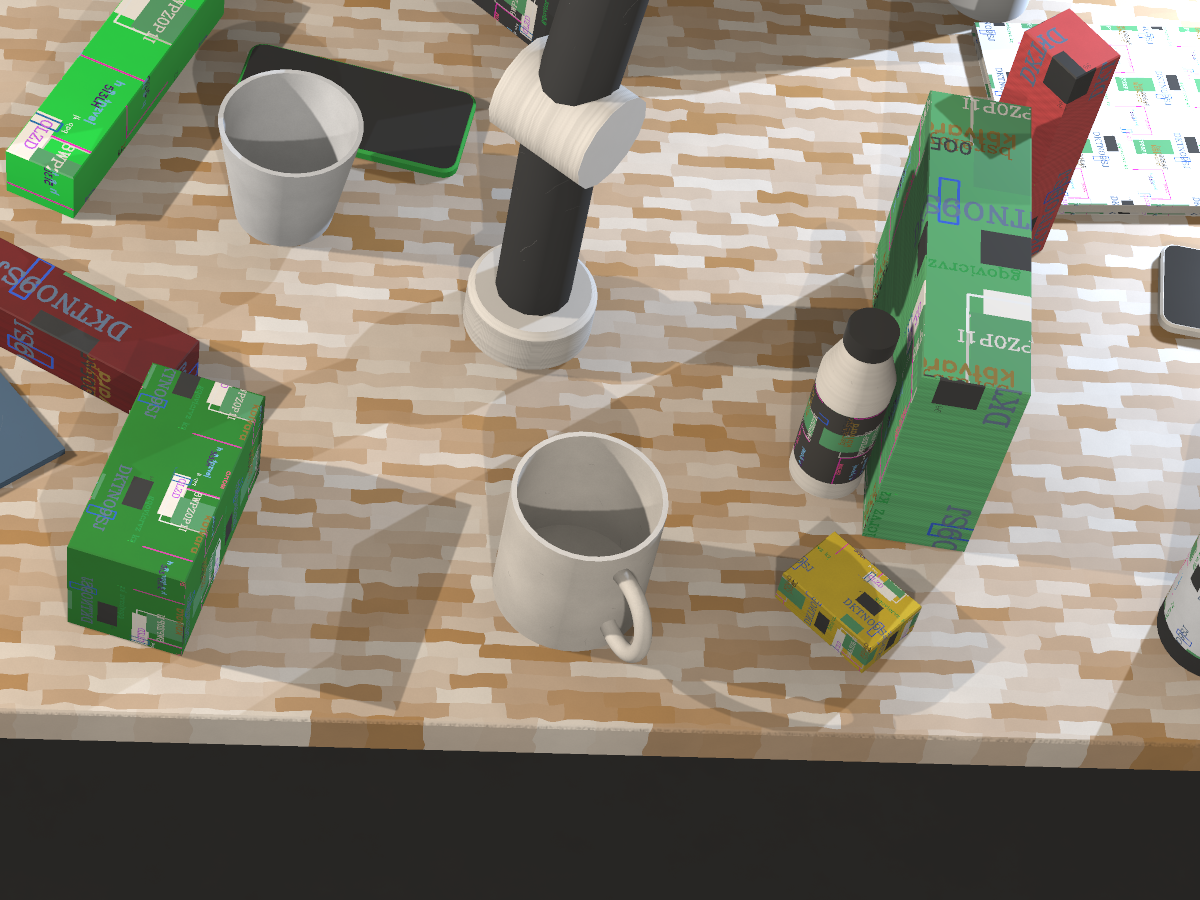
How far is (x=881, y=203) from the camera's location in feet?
6.187

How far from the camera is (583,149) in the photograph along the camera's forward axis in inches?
63.13

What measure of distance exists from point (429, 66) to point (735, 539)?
401 mm

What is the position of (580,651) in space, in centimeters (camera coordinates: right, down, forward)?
(-1.1, 11.3, 165.1)

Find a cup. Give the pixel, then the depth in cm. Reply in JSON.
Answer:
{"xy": [288, 141], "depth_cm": 180.9}

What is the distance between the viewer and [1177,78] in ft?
6.490

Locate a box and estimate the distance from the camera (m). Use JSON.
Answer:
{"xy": [953, 320], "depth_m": 1.631}

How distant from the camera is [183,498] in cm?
158.4

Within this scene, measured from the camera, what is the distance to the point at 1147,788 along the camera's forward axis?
275.1 centimetres

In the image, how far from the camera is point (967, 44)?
1.983 metres

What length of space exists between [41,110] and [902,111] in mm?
558

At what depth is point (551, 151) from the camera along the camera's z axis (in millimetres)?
1617

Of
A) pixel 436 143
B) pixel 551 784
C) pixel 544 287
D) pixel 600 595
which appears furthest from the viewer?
pixel 551 784

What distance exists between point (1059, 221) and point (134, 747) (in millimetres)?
1096

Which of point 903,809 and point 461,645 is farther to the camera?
point 903,809

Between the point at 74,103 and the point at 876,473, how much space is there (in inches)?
21.05

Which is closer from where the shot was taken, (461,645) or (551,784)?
(461,645)

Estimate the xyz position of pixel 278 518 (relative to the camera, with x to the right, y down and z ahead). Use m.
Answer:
(-0.183, 0.039, 1.676)

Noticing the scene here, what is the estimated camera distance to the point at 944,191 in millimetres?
1688
